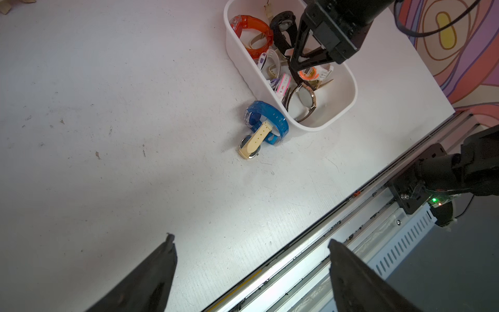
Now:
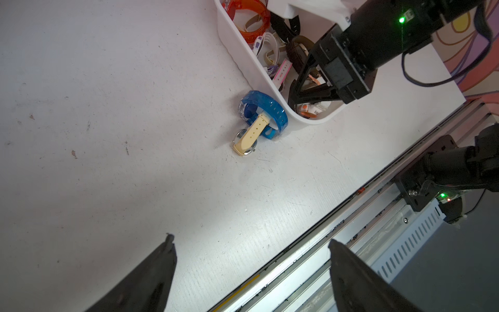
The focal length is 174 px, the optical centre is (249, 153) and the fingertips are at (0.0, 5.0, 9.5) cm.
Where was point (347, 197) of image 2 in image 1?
[344, 200]
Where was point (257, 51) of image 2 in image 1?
[261, 65]
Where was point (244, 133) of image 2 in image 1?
[249, 138]
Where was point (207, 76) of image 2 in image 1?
[216, 87]
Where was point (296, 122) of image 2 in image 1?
[296, 129]
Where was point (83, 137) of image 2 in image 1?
[106, 140]
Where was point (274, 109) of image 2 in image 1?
[276, 117]
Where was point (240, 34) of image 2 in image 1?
[244, 48]
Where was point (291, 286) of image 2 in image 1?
[291, 281]
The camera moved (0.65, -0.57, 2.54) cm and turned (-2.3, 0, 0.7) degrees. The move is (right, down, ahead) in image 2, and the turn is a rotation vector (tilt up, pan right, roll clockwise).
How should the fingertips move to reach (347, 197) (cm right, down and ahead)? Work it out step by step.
Same point in image 1: (344, 200)
Lens distortion: small
Corrected for the turn = (344, 200) rotated by (2.3, 0, -0.7) degrees = (344, 191)
Parallax in y = 191 - 197 = -6 px, too small to triangulate
Depth by eye ≈ 30.1 cm
Right of the camera ≈ 16.9 cm
Down from the camera ≈ 7.1 cm
Offset = (right, down, depth) - fingertips = (16.9, 7.1, 30.1) - (0.0, 5.0, 9.5) = (16.9, 2.1, 20.6) cm
Between the fingers? no
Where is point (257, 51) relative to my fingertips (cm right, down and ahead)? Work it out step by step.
Same point in image 1: (261, 65)
Lens distortion: small
Corrected for the turn = (261, 65) rotated by (2.3, 0, -0.7) degrees = (260, 56)
Parallax in y = 56 - 51 = 5 px, too small to triangulate
Depth by eye ≈ 26.0 cm
Right of the camera ≈ 1.1 cm
Down from the camera ≈ -14.3 cm
Offset = (right, down, depth) - fingertips = (1.1, -14.3, 26.0) - (0.0, 5.0, 9.5) = (1.1, -19.3, 16.5) cm
Between the fingers? no
